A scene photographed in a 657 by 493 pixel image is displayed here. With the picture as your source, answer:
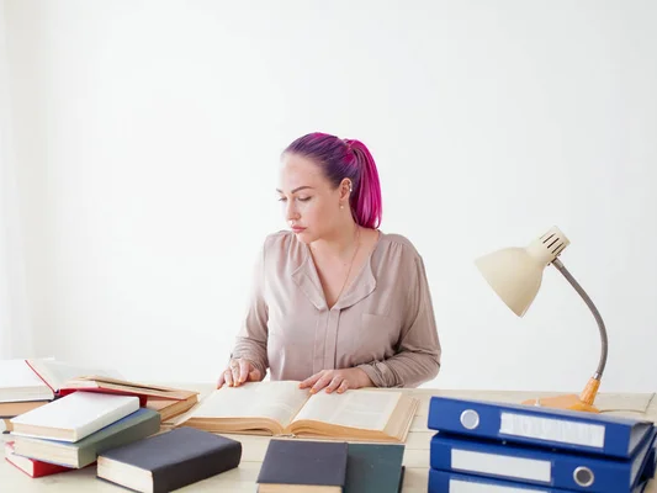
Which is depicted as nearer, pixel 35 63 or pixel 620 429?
pixel 620 429

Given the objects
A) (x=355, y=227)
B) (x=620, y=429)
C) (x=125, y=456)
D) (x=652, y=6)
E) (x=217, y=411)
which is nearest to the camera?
(x=620, y=429)

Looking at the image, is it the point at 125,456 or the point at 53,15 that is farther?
the point at 53,15

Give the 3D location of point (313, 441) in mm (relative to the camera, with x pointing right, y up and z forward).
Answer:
(-27, -359, 1559)

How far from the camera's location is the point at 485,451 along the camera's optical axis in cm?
134

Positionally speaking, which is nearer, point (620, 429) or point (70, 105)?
point (620, 429)

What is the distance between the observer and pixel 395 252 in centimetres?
249

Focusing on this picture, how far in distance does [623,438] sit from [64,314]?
3.60 metres

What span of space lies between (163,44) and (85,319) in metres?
1.46

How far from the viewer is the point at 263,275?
2.55 m

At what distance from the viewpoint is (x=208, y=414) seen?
5.98ft

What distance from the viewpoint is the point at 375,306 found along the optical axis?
7.94 ft

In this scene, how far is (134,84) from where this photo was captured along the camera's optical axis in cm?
427

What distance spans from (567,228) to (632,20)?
101 cm

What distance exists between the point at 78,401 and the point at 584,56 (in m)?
3.12

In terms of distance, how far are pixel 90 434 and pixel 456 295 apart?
9.18 ft

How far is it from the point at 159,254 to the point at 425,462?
9.59ft

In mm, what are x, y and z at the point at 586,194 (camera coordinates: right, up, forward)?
(1225, 249, 4038)

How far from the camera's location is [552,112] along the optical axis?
404 centimetres

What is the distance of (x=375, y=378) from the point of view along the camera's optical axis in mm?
2235

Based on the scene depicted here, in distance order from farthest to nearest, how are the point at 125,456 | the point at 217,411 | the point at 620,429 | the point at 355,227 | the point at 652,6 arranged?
1. the point at 652,6
2. the point at 355,227
3. the point at 217,411
4. the point at 125,456
5. the point at 620,429

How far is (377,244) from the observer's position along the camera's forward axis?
251 centimetres

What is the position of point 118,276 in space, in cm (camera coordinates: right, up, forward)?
(-107, -15, 434)
